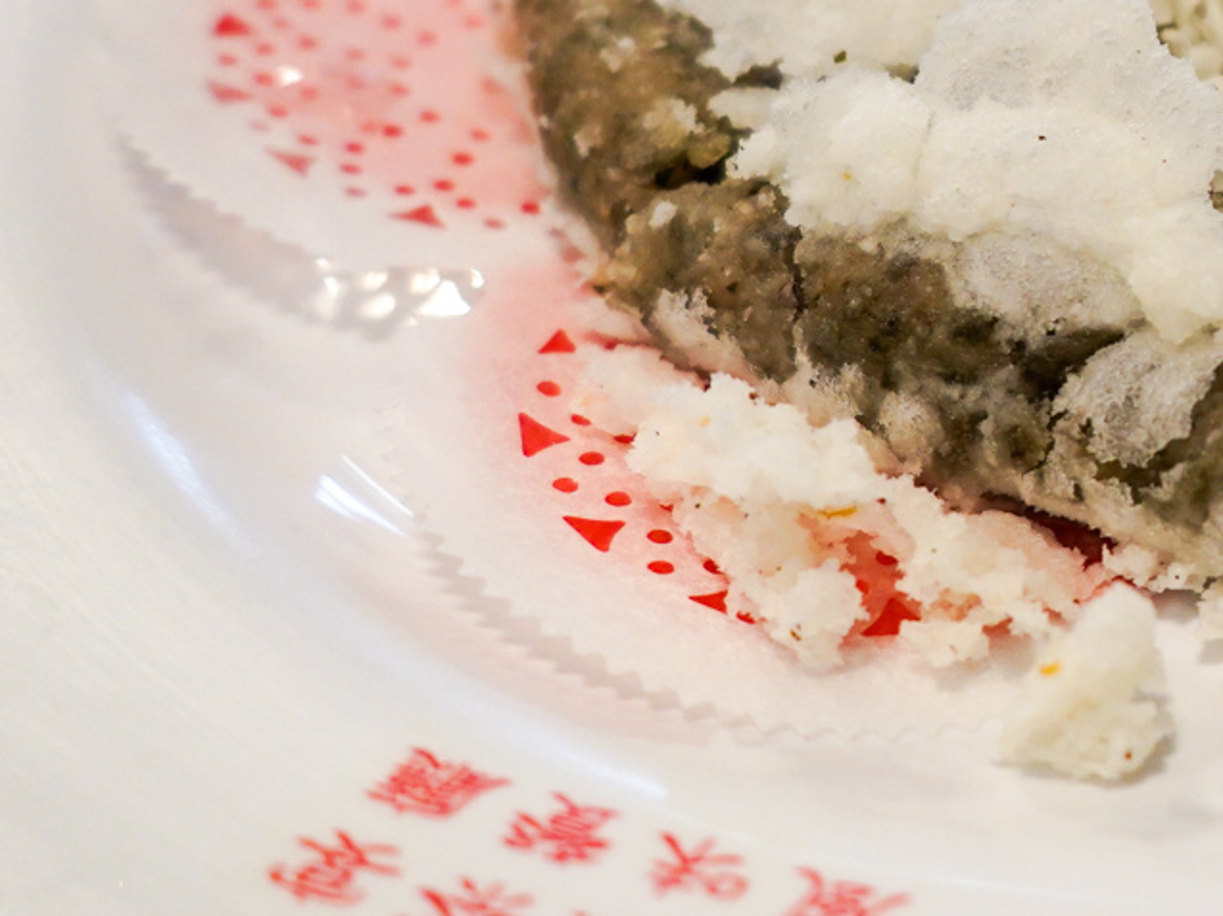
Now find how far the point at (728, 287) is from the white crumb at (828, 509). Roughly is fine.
The distance of the white crumb at (828, 509) from the point at (728, 287) is about 1 inch.
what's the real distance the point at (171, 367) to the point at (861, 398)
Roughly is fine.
The real-world distance between the point at (171, 367) and the point at (861, 398) is approximately 2 inches.
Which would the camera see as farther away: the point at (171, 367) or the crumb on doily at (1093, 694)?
Of the two, the point at (171, 367) and the crumb on doily at (1093, 694), the farther is the point at (171, 367).
